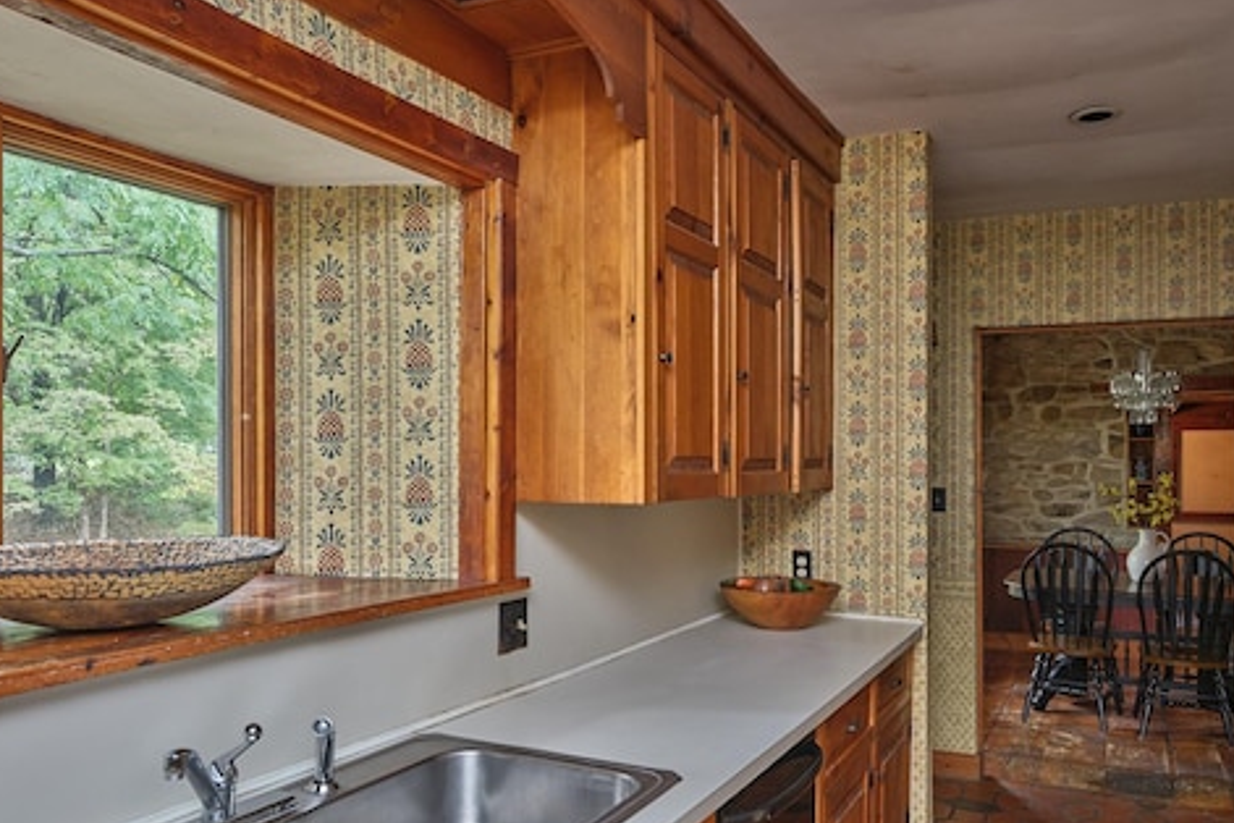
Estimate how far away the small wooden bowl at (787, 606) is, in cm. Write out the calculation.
Endpoints: (718, 593), (840, 593)
Actual size ≈ 38.1 cm
Size in the image = 840 − 718 = 122 px
Focal length ≈ 1020 px
Distance = focal length × actual size / size in the image = 1020 × 38.1 / 122 = 318.5 cm
